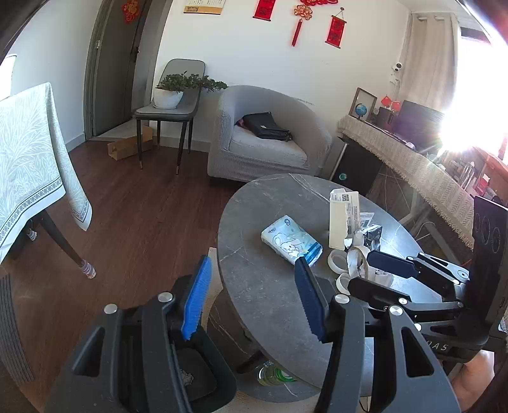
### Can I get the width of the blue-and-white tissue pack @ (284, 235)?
7.6 centimetres

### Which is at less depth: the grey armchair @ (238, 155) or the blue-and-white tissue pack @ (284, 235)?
the blue-and-white tissue pack

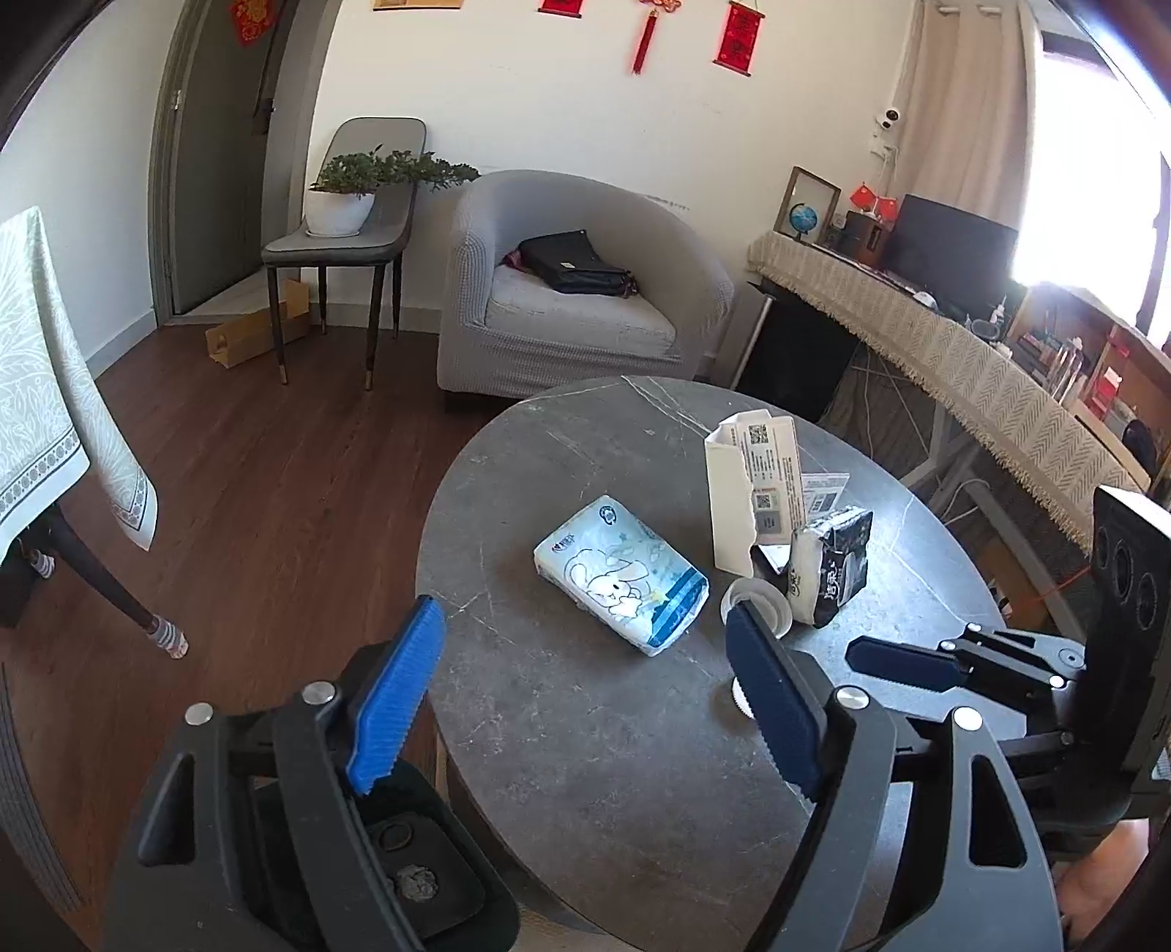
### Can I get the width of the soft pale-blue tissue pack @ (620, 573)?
7.6 centimetres

